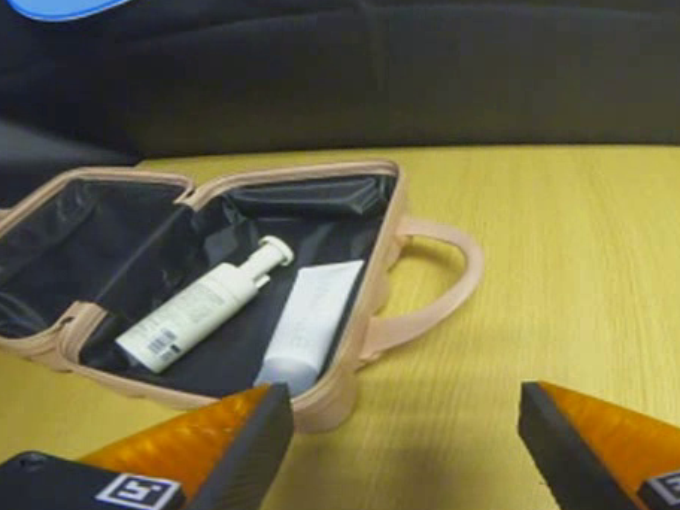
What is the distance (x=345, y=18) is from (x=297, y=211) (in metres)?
0.235

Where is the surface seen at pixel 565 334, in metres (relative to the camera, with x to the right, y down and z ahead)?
(0.162, 0.069, 0.311)

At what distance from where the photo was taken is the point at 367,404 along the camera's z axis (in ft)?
1.007

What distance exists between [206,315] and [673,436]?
351 mm

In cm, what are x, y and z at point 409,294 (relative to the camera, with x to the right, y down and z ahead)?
(5.7, 3.7, 38.5)

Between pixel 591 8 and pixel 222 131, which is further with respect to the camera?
pixel 222 131

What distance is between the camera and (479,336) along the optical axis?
13.07 inches

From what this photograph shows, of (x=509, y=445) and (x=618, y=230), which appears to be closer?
(x=509, y=445)

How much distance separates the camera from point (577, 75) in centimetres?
42.6

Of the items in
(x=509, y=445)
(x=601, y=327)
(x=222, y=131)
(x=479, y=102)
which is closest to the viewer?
(x=509, y=445)

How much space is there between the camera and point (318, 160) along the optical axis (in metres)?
0.617

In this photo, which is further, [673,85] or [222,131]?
[222,131]

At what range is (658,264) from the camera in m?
0.337

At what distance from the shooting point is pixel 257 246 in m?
0.479

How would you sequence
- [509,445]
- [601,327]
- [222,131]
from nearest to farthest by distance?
[509,445], [601,327], [222,131]

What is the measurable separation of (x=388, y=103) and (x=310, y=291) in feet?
0.920

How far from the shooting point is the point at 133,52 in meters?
0.513

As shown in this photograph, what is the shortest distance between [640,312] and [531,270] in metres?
0.102

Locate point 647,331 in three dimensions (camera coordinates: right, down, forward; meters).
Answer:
(0.224, 0.069, 0.290)

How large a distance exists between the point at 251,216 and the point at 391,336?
0.826 feet

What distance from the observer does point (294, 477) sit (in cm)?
27.3

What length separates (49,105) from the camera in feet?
1.884

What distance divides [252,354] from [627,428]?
11.90 inches
